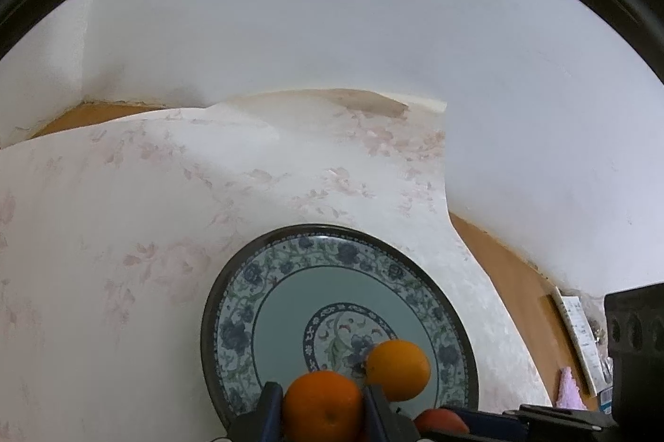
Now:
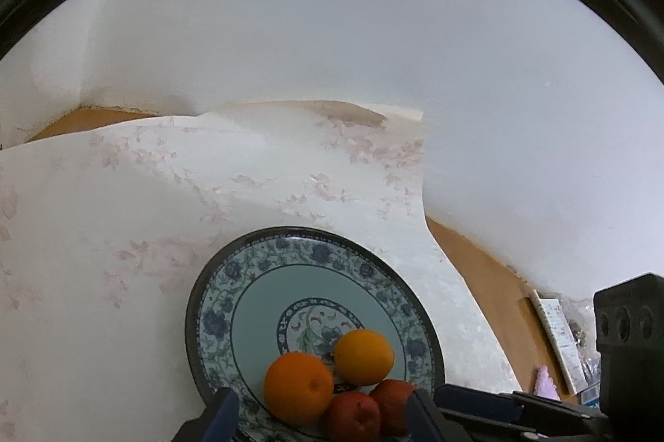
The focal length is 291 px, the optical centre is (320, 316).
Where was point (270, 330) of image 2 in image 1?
[296, 341]
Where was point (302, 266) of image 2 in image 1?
[328, 267]
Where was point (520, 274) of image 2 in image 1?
[541, 270]
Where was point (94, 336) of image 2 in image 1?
[99, 352]
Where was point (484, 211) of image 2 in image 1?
[507, 206]
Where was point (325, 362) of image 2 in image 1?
[355, 375]
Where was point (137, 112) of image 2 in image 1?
[143, 106]
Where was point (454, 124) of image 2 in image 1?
[477, 116]
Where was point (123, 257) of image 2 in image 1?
[129, 262]
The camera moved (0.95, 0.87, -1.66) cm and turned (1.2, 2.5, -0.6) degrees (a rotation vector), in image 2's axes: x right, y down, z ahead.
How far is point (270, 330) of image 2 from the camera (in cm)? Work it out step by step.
Same point in image 1: (296, 341)
Lens distortion: small
Without the rotation = (296, 341) rotated by (-1.2, -2.5, 0.6) degrees = (283, 347)
Disparity in y = 347 − 330 = 17 px
Pixels from centre = 347 − 316 = 31 px
Depth = (focal length × move down − pixels from centre × move ahead) / disparity = (291 × 0.87 − 31 × (-1.66)) / 17 = (253.17 − (-51.46)) / 17 = 304.63 / 17 = 17.9 cm
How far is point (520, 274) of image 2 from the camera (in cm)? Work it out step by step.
Same point in image 1: (541, 270)
Lens distortion: too large to triangulate
Depth ≈ 45.3 cm
